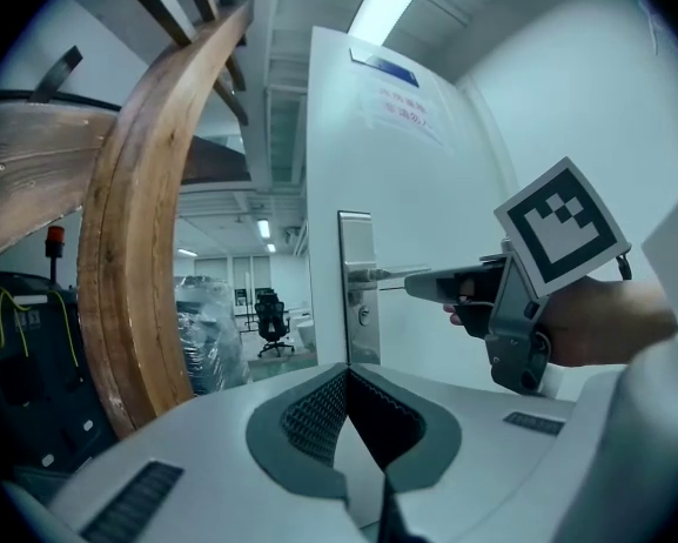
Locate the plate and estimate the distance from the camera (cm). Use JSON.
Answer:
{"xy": [357, 287], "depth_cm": 32.3}

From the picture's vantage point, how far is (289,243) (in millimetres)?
3391

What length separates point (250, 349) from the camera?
2.875 meters

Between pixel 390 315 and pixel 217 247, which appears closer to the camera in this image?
pixel 390 315

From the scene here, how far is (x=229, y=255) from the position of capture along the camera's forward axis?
345.9 centimetres

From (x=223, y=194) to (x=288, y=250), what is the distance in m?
1.531

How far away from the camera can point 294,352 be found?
2738mm

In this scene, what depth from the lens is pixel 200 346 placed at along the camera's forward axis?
24.13 inches

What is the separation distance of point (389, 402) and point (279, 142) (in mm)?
2168

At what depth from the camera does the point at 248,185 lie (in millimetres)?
2075

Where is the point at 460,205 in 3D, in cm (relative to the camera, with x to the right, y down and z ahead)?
(36.0, -20.2, 45.2)

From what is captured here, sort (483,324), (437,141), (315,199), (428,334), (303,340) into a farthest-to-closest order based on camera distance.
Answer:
1. (303,340)
2. (437,141)
3. (428,334)
4. (315,199)
5. (483,324)

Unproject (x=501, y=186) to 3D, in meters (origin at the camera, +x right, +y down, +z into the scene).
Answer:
(0.710, -0.386, 0.572)

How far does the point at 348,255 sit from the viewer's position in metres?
0.323

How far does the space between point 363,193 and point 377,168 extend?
0.080 meters

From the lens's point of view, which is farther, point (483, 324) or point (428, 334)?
point (428, 334)

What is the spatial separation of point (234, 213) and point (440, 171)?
3384 mm

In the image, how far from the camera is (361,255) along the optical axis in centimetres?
33.1
